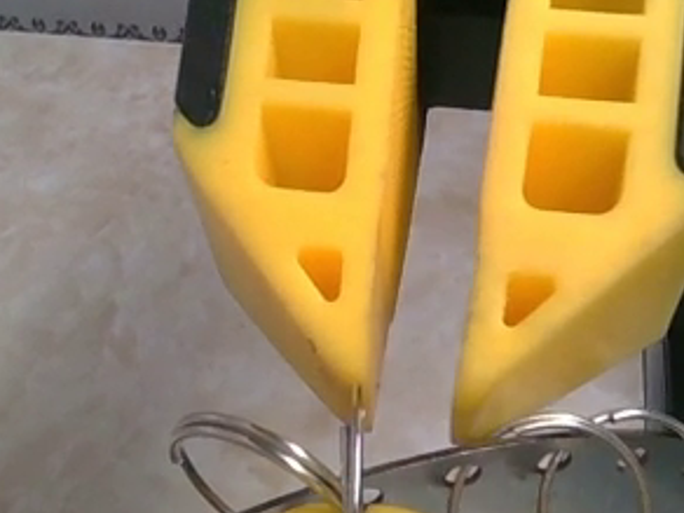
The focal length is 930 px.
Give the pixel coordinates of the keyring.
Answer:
(619, 507)

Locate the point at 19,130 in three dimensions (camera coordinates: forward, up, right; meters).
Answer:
(0.651, 0.090, -0.229)

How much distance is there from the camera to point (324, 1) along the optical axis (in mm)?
108

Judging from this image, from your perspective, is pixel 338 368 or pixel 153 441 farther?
pixel 153 441

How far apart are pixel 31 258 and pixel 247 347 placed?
0.155 meters

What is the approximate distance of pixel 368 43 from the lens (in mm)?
107

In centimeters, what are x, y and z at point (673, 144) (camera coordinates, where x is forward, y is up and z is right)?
(9.9, 1.2, 3.6)

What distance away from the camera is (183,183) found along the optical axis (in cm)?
59.5

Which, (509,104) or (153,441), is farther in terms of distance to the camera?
(153,441)

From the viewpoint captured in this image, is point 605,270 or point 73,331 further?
point 73,331

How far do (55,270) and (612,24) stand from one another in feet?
1.582

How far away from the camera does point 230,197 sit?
104 millimetres

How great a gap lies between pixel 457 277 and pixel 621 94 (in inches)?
16.29

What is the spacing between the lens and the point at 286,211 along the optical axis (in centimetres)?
10.3

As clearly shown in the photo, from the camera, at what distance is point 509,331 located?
96 millimetres

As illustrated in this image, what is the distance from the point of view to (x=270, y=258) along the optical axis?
102 millimetres

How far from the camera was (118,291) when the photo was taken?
52.5 centimetres
